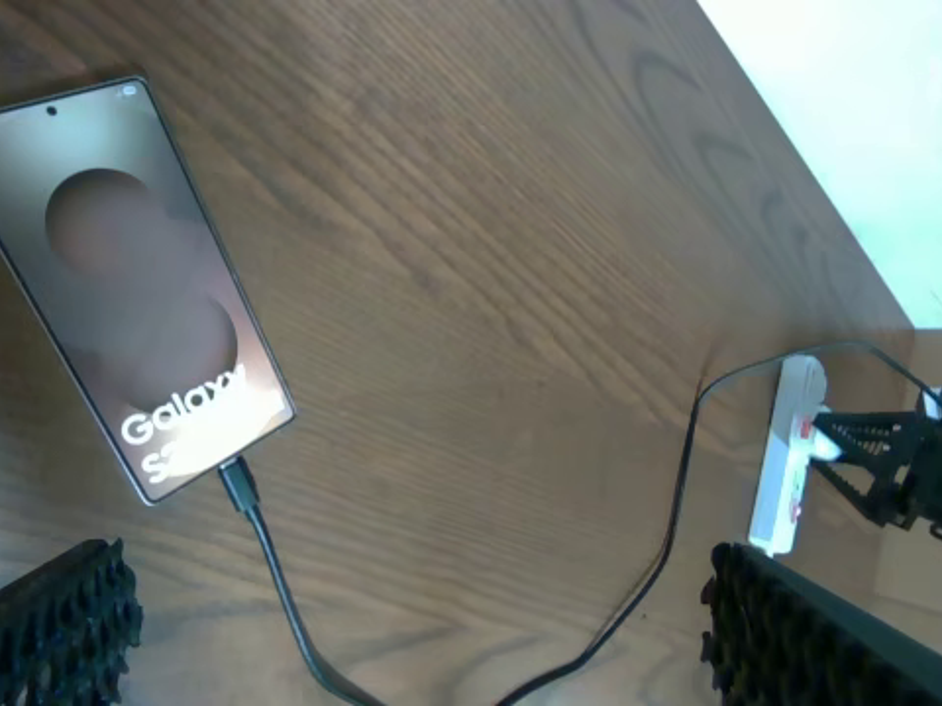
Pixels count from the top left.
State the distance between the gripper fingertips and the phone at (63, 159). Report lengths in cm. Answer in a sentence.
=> The phone lies roughly 22.7 centimeters from the fingertips.
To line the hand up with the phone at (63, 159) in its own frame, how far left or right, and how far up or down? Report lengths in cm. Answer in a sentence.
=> You'd move 13.9 centimeters left and 3.3 centimeters up.
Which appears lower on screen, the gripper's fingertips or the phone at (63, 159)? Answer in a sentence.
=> In the image, the gripper's fingertips appear lower than the phone at (63, 159).
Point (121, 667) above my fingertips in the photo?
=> No.
